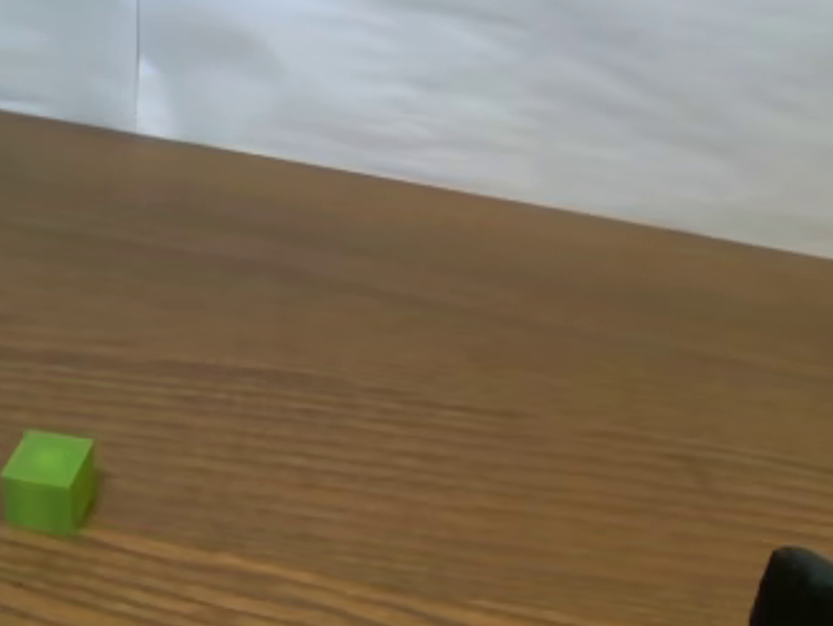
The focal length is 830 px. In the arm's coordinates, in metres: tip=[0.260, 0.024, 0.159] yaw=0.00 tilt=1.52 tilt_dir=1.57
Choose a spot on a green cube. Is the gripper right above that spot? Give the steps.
Green cube: at (46, 482)
Spot straight below the gripper: below the picture
Error right in the picture ≈ -0.095 m
Error up in the picture ≈ 0.160 m
Picture right, in the arm's axes = (cos(yaw), sin(yaw)) = (cos(0.00), sin(0.00)) = (1.000, 0.000)
Picture up, in the arm's axes = (-sin(yaw), cos(yaw)) = (0.000, 1.000)
Move = error right × picture right + error up × picture up = -0.095 × (1.000, 0.000) + 0.160 × (0.000, 1.000) = (-0.095, 0.160) m
Goal = tip + move = (0.260, 0.024) + (-0.095, 0.160) = (0.165, 0.184) m
Distance to move = √((-0.095)² + 0.160²) = 0.186 m
Lined up (within 0.02 m)? 0.186 ≥ 0.02, so no
